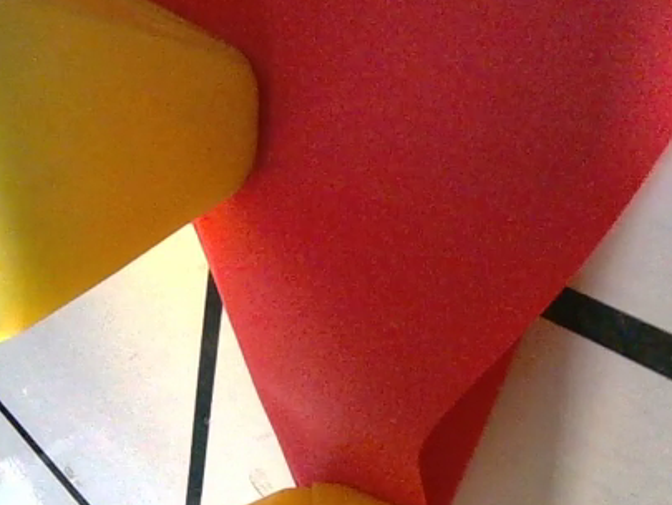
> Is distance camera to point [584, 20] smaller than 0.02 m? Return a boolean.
false
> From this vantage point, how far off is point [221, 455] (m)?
I'd say 0.108 m.
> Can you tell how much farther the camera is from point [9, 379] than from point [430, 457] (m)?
The gap is 0.088 m.
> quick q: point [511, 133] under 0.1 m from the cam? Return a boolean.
true
